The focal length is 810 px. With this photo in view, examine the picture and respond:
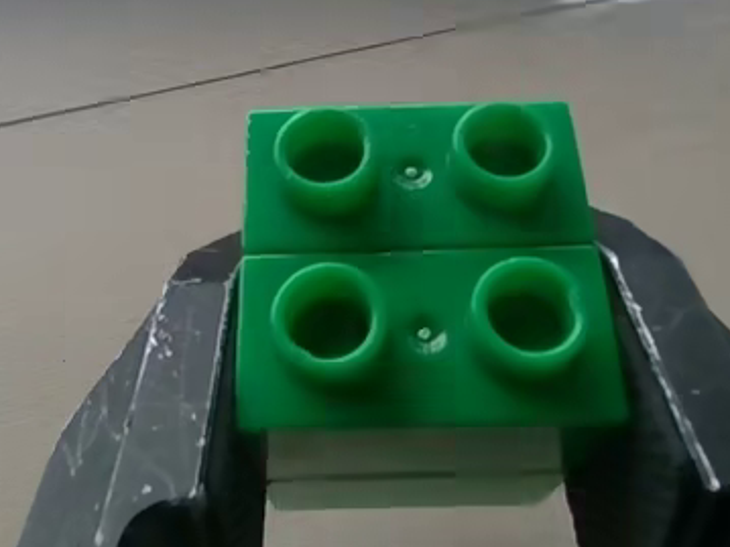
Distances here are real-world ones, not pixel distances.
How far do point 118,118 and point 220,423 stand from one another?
0.401 feet

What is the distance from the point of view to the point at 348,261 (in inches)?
2.91

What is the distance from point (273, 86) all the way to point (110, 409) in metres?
0.129

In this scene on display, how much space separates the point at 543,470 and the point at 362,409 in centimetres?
2.2

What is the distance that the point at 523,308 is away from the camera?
73mm

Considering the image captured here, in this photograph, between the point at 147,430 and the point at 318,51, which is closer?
the point at 147,430

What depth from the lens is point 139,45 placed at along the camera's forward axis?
0.179 metres

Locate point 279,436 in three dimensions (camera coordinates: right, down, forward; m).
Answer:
(-0.007, 0.014, 0.069)

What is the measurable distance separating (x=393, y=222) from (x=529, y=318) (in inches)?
0.59

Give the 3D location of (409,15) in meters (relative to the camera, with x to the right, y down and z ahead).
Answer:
(0.011, -0.064, 0.194)

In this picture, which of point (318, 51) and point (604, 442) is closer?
point (604, 442)

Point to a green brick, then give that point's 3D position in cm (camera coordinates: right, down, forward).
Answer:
(419, 279), at (0.5, 0.0, 7.3)

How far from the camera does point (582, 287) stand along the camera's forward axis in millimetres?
73

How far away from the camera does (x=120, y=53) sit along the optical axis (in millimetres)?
177

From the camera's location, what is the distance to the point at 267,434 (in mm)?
69

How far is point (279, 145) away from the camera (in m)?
0.076

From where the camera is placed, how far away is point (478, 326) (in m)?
0.068
